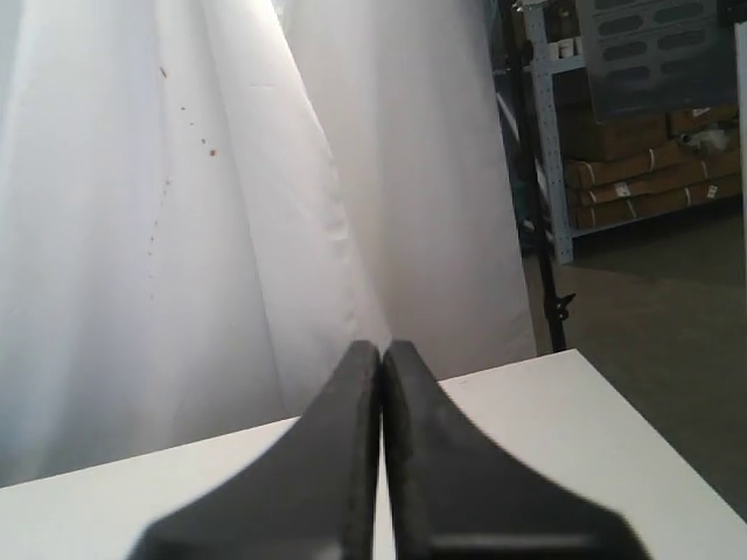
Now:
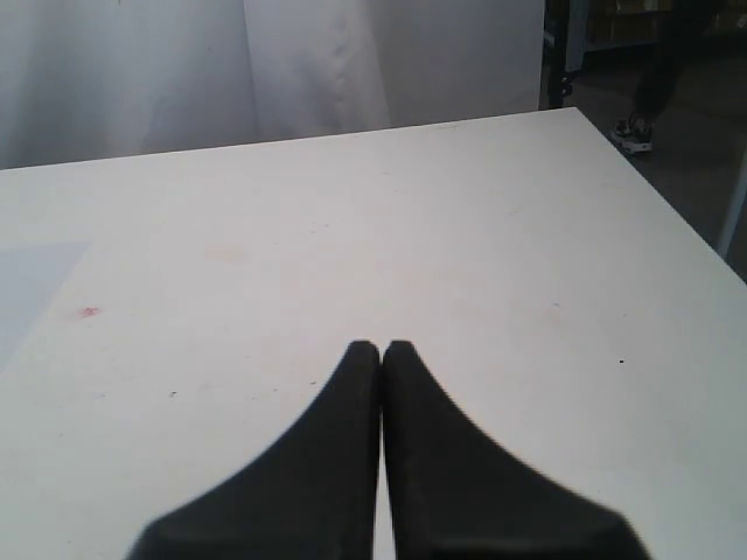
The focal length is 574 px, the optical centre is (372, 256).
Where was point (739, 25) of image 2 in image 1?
[710, 195]
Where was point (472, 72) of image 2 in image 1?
[471, 311]
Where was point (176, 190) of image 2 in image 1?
hidden
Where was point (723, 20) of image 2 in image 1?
[693, 192]
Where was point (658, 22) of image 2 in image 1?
[633, 204]
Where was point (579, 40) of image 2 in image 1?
[564, 228]
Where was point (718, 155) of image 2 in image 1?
[727, 323]
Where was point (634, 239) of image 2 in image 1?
[661, 512]
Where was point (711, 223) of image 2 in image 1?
[741, 397]
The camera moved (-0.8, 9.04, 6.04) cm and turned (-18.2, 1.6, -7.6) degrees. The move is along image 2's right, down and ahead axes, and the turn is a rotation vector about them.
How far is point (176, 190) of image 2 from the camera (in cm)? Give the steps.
Match in image 1: hidden, so can't triangulate
Depth ≈ 60.1 cm
